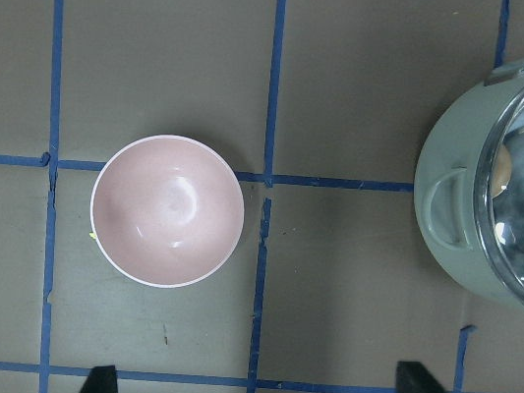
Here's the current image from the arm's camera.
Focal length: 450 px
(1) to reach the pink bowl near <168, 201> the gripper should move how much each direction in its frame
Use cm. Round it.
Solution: 7 left, 3 up, 35 forward
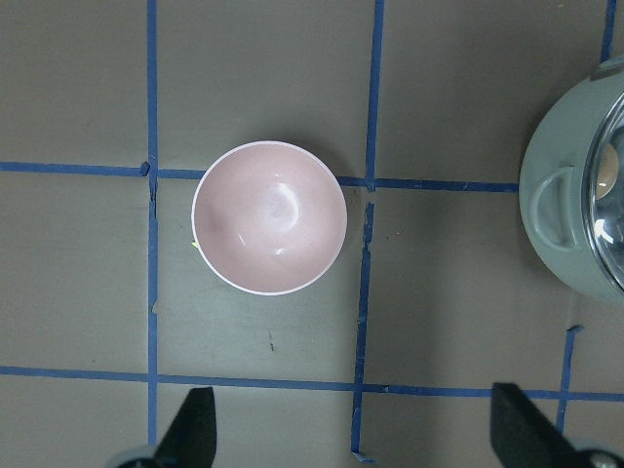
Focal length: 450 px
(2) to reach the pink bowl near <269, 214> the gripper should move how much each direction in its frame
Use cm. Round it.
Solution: 6 left, 5 up, 34 forward
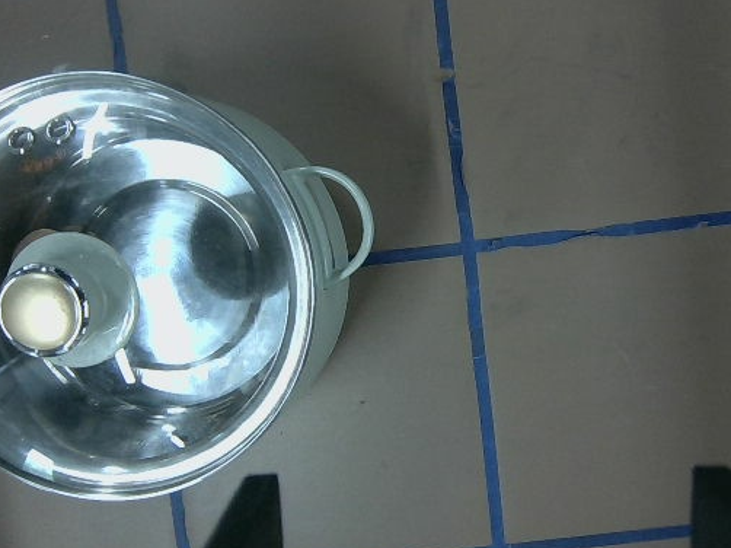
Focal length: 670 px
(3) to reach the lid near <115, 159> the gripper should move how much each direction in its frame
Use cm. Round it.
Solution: 22 left, 8 up, 29 forward
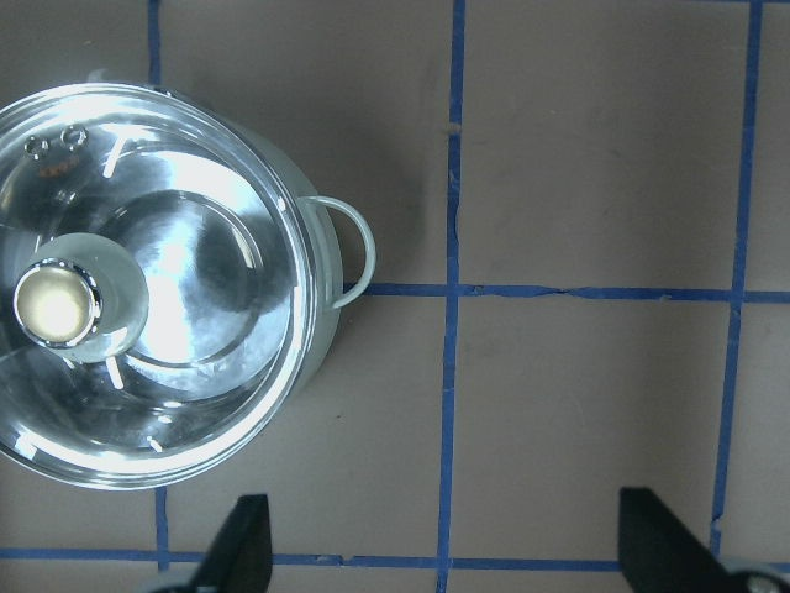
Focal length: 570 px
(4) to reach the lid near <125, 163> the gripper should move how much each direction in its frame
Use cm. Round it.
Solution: 20 left, 13 up, 25 forward
